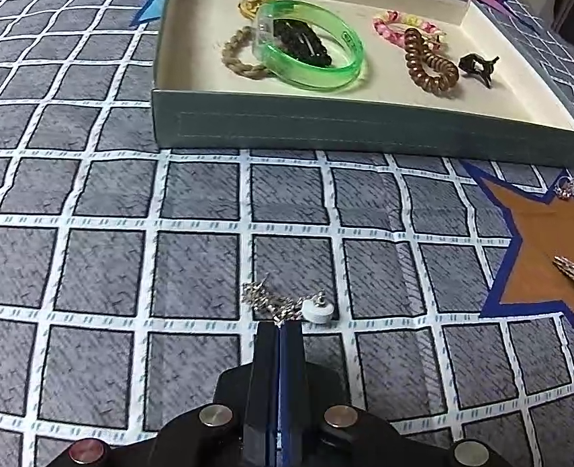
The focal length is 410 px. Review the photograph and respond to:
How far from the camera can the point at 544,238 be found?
0.209 metres

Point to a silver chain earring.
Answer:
(287, 305)

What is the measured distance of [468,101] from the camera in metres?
0.271

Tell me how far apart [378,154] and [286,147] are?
52mm

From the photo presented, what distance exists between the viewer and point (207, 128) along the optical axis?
0.187 m

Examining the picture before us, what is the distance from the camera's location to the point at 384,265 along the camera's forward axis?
0.584 ft

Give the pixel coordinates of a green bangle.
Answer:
[317, 53]

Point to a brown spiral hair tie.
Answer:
[432, 70]

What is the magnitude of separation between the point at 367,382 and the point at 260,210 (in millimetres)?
86

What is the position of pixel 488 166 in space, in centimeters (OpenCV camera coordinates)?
(12.6, -4.1, 23.6)

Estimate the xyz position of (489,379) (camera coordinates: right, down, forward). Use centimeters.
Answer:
(8.6, 6.2, 15.4)

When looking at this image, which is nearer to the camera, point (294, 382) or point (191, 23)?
point (294, 382)

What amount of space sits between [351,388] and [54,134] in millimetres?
187

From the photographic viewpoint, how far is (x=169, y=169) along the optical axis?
0.187m

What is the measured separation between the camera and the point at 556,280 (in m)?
0.193

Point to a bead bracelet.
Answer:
(401,26)

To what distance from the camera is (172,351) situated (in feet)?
0.462

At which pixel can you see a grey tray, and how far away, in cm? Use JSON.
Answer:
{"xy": [344, 134], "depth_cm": 20.4}

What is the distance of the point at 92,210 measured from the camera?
16.6 centimetres

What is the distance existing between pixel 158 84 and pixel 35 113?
83 millimetres

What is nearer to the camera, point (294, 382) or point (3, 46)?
point (294, 382)

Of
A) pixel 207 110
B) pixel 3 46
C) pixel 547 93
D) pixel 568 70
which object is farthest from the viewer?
pixel 568 70
